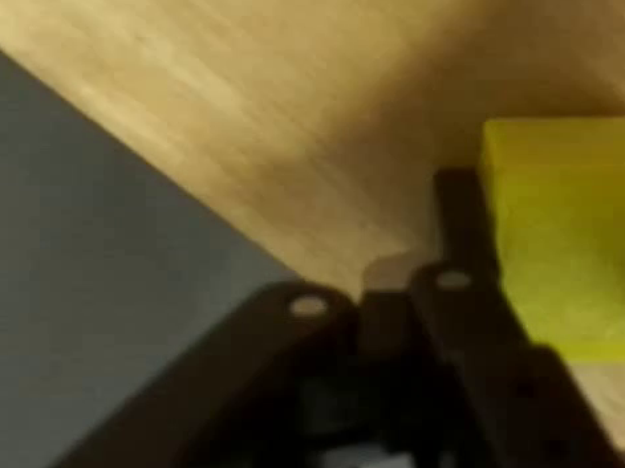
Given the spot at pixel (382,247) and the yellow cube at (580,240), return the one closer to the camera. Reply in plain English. Looking at the spot at pixel (382,247) and the yellow cube at (580,240), the camera sits closer to the yellow cube at (580,240).
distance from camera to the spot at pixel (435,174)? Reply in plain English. The camera's distance to the spot at pixel (435,174) comes out to 16.2 centimetres.
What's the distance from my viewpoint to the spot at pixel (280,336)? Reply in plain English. From where the picture was taken, the spot at pixel (280,336) is about 11.4 centimetres away.
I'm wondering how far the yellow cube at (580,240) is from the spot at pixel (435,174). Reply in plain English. From the spot at pixel (435,174) to the yellow cube at (580,240) it is 2.8 centimetres.
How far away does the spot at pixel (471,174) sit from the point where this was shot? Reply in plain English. From the lens, the spot at pixel (471,174) is about 16.1 centimetres away.
